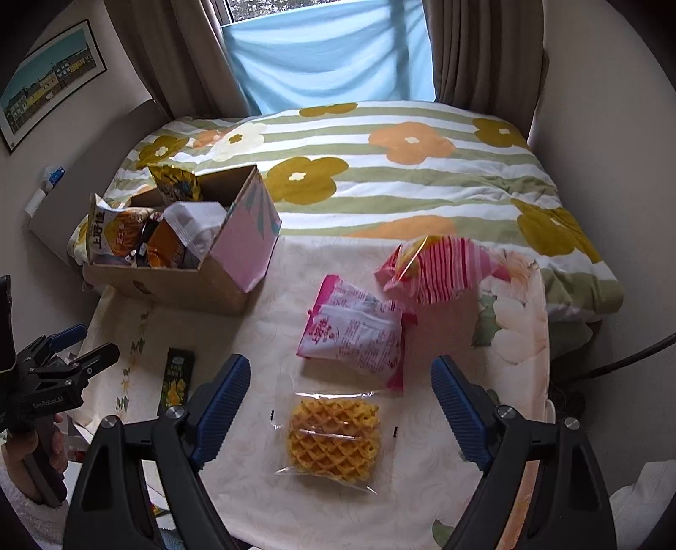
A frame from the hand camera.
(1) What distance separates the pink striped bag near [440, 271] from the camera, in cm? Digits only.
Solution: 21.6
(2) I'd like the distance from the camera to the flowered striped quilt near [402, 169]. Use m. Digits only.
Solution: 0.688
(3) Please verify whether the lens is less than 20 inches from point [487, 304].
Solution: Yes
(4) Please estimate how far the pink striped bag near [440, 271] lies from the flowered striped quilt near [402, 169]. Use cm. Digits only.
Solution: 58.7
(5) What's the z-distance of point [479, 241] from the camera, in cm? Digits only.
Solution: 45.7
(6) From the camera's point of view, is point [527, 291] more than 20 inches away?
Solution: No
